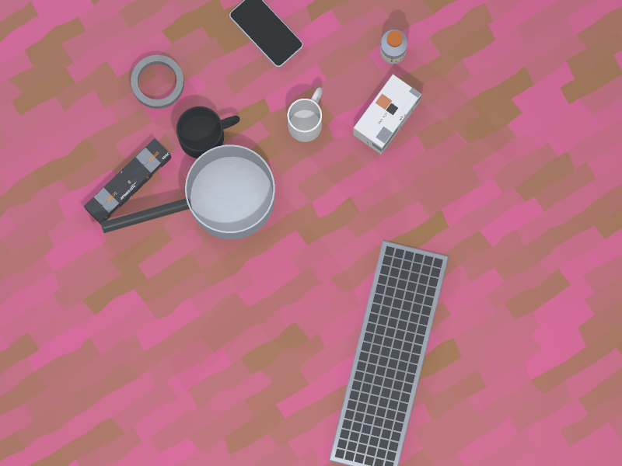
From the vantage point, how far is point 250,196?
4.634 meters

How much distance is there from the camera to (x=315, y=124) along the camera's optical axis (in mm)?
4656

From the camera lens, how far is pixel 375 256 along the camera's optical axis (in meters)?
4.619

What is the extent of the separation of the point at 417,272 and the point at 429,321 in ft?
0.316

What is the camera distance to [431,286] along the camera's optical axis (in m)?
4.595

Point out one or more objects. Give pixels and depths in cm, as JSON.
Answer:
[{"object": "box", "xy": [127, 182], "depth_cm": 460.6}]

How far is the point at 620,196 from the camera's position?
4.635 m

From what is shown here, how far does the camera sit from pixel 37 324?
4601mm

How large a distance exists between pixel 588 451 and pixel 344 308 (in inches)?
21.13

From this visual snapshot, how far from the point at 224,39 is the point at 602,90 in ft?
2.430

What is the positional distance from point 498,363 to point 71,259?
0.841 m

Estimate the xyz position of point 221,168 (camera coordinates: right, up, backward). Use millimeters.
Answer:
(-172, 125, -4643)

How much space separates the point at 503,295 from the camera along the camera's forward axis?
460.6 cm

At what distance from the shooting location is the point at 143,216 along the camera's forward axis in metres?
4.521

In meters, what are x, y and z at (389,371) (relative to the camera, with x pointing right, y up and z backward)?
(0.148, -0.263, -4.567)
